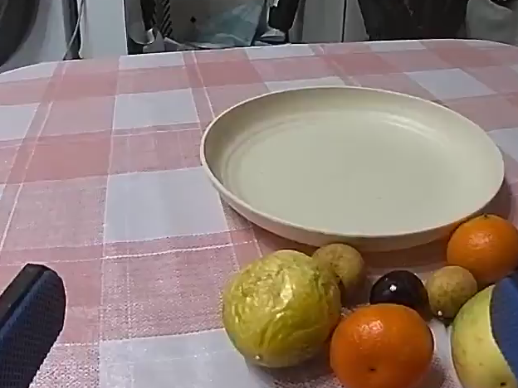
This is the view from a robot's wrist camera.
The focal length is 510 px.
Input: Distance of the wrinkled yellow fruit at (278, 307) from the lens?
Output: 17.9 centimeters
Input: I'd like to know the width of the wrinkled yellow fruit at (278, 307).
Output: 4.6 centimeters
